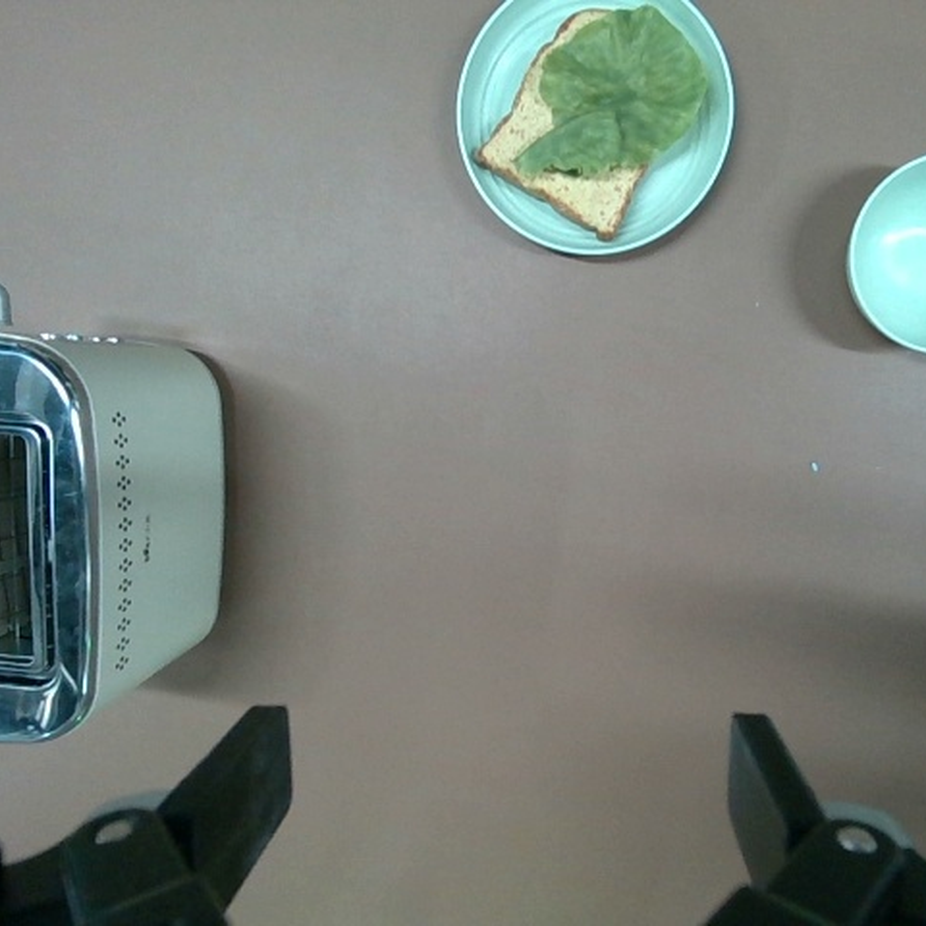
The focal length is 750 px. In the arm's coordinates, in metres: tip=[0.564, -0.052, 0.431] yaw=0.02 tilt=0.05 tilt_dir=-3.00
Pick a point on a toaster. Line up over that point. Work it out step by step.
Toaster: pixel (72, 531)
Where the gripper would land: (574, 497)
Offset right in the image ≈ -0.289 m
Offset up in the image ≈ 0.008 m (measured in the arm's xy plane; from this camera angle, the point appears below the landing spot)
Image right, in the arm's axes = (cos(yaw), sin(yaw)) = (cos(0.02), sin(0.02)) = (1.000, 0.020)
Image up, in the arm's axes = (-sin(yaw), cos(yaw)) = (-0.020, 1.000)
Move = offset right × image right + offset up × image up = -0.289 × (1.000, 0.020) + 0.008 × (-0.020, 1.000) = (-0.289, 0.002) m
Goal = tip + move = (0.564, -0.052) + (-0.289, 0.002) = (0.275, -0.050) m
Length of the move = √((-0.289)² + 0.002²) = 0.289 m
Lined up before the move (within 0.02 m)? 0.289 ≥ 0.02, so no
